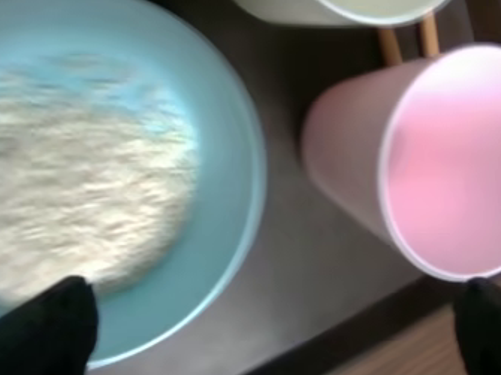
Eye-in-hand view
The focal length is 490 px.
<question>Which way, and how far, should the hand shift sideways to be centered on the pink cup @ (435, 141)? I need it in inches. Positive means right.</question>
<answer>2.7</answer>
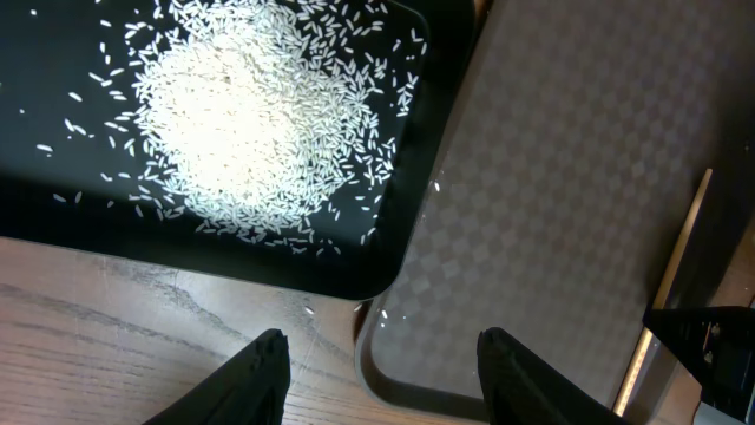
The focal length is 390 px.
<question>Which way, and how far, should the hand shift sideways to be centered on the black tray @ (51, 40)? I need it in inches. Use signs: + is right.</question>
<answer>-6.5</answer>
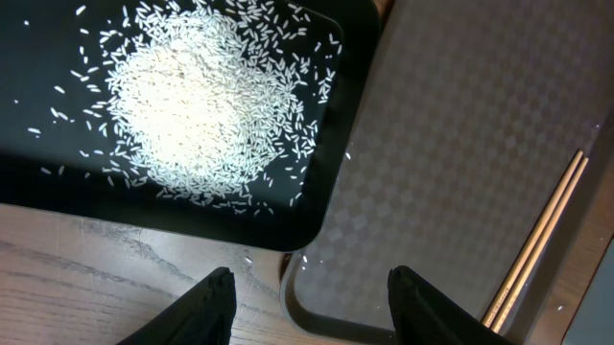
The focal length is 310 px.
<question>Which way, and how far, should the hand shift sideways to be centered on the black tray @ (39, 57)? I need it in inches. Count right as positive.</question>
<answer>-6.6</answer>
